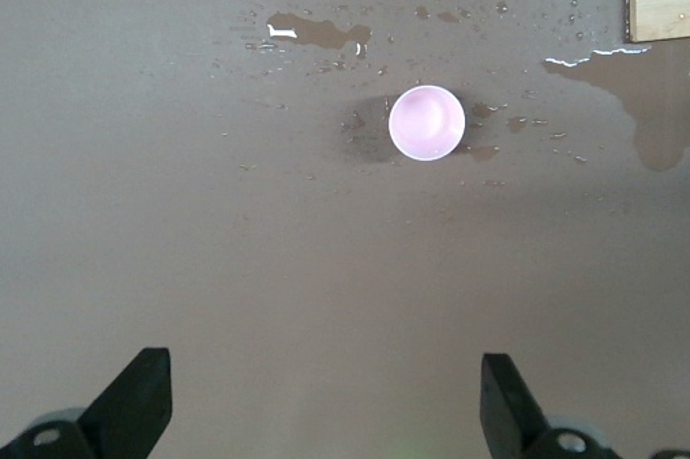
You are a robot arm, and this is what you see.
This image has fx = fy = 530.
the pink cup @ (427, 119) span across - 0.080 metres
measured depth of the pink cup @ (427, 119) - 0.589 metres
